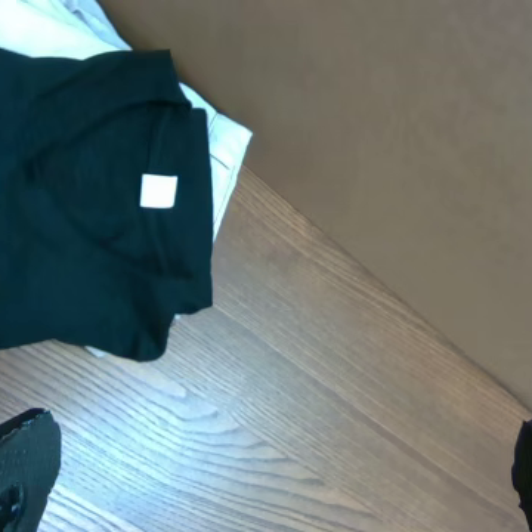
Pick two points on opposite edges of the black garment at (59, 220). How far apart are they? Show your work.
Real size ≈ 21.4 cm
Endpoints: (56, 338), (64, 60)
Size in pixels = sqrt((64 - 56)^2 + (338 - 60)^2) = 278 px
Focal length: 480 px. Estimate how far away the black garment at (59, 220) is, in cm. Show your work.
Distance from the camera = focal length * real size / size in pixels = 480 * 21.4 / 278 = 36.9 cm
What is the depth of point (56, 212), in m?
0.36
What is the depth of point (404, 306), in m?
0.65
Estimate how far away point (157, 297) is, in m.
0.39
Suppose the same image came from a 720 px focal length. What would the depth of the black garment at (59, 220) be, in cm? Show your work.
Distance from the camera = focal length * real size / size in pixels = 720 * 21.4 / 278 = 55.4 cm
